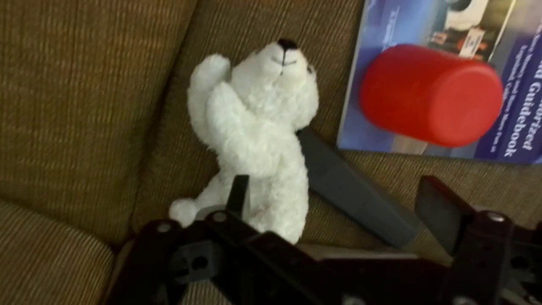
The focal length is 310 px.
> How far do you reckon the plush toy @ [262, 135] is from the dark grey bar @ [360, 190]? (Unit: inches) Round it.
5
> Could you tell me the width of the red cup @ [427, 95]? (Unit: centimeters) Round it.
6
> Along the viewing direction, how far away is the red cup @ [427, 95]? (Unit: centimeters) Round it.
20
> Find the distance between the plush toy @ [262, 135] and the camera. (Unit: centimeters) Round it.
22
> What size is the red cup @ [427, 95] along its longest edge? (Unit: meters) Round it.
0.10
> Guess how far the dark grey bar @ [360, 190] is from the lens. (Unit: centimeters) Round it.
30
